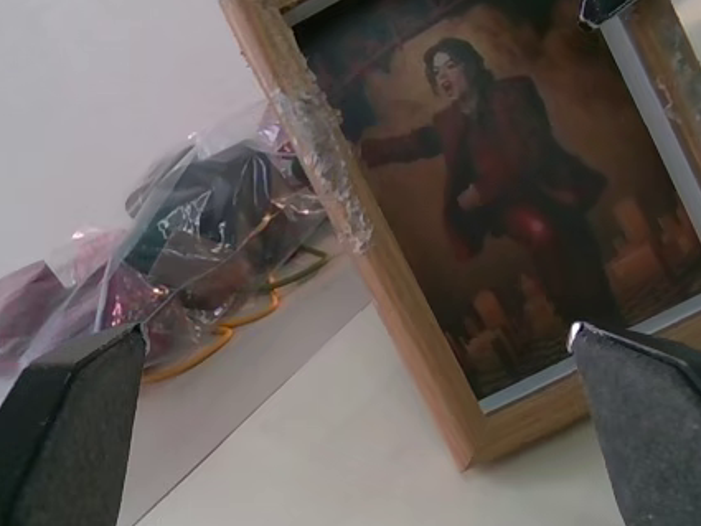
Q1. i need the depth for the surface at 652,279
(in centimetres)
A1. 20.6

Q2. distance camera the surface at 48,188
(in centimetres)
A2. 57.8

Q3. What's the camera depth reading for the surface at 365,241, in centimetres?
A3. 19.3

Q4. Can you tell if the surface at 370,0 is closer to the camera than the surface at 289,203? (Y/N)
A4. Y

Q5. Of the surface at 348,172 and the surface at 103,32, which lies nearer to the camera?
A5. surface at 348,172

